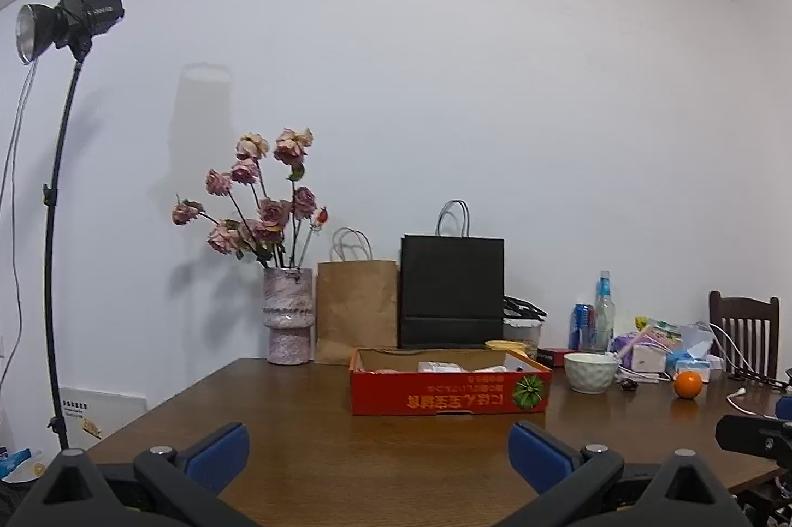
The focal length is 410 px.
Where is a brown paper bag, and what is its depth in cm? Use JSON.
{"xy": [355, 311], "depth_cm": 103.4}
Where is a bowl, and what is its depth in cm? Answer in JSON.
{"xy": [589, 370], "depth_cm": 72.3}
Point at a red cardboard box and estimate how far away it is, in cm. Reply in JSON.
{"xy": [395, 390], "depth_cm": 62.3}
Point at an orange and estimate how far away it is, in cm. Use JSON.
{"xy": [686, 383], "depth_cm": 64.8}
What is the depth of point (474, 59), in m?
1.024
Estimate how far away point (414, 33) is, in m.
1.016
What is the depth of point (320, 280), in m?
1.063
